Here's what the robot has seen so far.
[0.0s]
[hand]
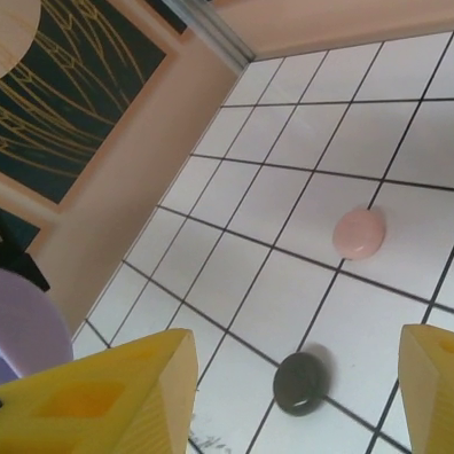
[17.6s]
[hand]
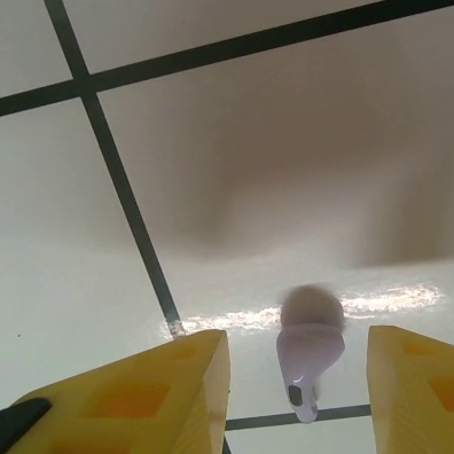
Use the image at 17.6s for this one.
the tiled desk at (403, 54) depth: 9.1 centimetres.
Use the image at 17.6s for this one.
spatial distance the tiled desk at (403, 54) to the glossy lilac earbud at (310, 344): 6.9 centimetres.
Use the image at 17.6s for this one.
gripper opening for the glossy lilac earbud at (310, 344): 1.6 centimetres.
